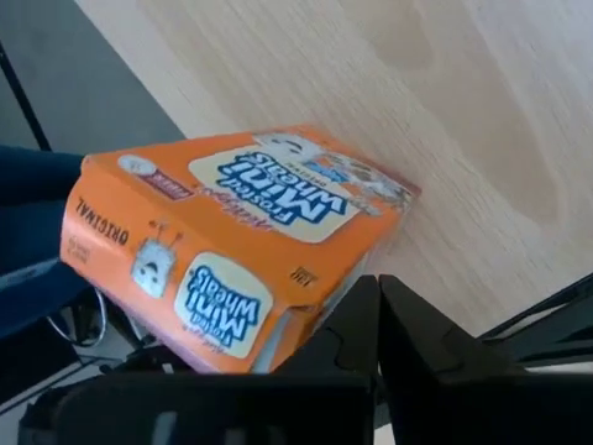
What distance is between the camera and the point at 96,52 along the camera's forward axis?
169.2 centimetres

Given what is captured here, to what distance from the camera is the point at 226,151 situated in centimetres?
14.0

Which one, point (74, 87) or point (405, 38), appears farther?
point (74, 87)

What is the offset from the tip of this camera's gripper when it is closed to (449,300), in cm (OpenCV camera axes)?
(5.5, 2.0, 8.9)

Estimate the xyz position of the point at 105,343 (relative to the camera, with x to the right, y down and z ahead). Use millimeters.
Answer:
(-610, 389, 1351)

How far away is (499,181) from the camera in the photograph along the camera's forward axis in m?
0.17

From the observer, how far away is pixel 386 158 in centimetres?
19.4

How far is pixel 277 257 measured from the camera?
0.319ft

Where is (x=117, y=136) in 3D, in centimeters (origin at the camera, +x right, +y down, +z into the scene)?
(-73.9, -35.9, 175.8)

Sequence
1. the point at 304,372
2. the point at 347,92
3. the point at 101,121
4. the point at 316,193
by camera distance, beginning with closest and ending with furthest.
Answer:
the point at 304,372, the point at 316,193, the point at 347,92, the point at 101,121

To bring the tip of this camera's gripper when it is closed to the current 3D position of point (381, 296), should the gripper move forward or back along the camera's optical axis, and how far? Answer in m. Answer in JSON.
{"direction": "back", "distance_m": 0.018}

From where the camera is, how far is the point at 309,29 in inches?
7.68

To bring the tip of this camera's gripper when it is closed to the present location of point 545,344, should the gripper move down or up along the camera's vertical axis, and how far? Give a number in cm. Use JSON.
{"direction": "down", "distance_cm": 3.9}

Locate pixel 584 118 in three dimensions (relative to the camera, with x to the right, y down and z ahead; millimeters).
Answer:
(116, -42, 149)

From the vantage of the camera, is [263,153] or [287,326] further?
[263,153]

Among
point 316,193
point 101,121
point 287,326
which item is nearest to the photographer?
point 287,326

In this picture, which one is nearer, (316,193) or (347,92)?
(316,193)

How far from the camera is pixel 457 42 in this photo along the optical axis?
16.5 cm

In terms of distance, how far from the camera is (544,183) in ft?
0.53

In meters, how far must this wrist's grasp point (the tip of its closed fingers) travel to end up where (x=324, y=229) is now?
0.03

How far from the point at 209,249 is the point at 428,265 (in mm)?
136

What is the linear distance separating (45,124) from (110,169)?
2215mm

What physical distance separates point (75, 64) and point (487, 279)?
78.69 inches

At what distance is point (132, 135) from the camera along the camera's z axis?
5.616 ft

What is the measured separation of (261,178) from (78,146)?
2.03 metres

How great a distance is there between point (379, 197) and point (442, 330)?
9.6 centimetres

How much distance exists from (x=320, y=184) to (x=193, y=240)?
6.4 centimetres
